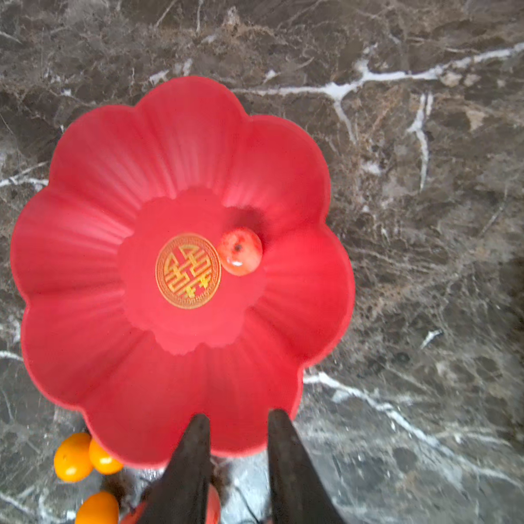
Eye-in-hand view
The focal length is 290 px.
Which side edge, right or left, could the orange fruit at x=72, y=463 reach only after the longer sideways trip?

right

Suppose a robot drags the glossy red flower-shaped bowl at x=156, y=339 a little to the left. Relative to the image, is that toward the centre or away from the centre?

away from the centre

